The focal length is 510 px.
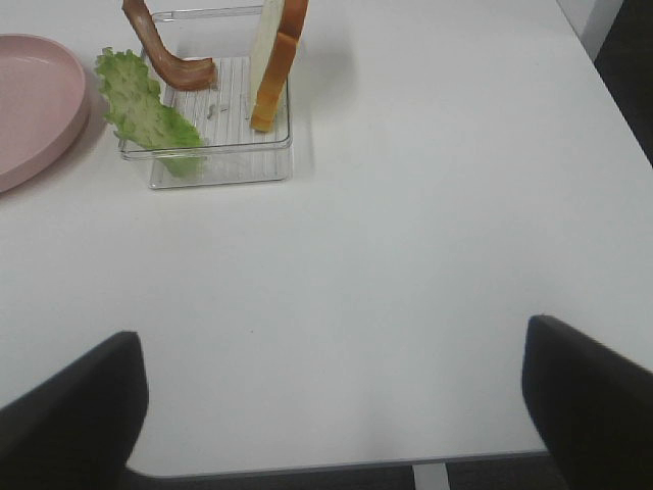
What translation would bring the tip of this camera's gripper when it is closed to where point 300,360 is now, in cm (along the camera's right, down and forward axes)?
(-1.7, 5.7, 21.3)

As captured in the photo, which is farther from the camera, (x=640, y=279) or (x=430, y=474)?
(x=640, y=279)

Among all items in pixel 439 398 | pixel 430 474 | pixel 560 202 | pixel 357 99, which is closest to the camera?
pixel 430 474

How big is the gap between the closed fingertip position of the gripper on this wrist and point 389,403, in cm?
21.4

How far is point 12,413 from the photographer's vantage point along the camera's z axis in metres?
0.083

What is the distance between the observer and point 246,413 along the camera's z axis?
0.316m

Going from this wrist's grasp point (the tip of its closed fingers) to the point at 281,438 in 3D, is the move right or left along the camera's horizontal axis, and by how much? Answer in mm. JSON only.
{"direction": "left", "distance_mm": 28}

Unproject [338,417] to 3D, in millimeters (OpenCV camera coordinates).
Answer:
(7, 116, 313)

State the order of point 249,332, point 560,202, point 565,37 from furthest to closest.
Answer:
point 565,37
point 560,202
point 249,332

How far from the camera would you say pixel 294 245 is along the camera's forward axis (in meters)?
0.386

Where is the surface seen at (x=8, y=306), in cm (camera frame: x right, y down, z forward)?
(-22.5, 5.7, 36.4)

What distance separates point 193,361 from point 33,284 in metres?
0.140

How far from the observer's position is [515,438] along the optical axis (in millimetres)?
303

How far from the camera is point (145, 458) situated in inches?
11.94

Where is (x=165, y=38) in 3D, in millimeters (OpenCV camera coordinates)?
(-170, -199, 543)

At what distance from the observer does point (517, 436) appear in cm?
30.4

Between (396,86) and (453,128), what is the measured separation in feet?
0.243

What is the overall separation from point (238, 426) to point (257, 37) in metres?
0.341

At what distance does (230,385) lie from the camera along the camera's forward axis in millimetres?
326

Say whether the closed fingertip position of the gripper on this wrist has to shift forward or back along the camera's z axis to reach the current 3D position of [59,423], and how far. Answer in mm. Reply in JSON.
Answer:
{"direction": "back", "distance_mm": 36}

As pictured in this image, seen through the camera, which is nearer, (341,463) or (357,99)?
(341,463)

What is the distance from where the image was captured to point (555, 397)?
10.6 centimetres

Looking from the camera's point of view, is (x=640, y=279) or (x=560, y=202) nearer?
(x=640, y=279)

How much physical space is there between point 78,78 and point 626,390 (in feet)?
1.664

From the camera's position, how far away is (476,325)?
34.4 centimetres

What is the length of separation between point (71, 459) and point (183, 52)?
0.501 m

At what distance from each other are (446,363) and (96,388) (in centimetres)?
26.9
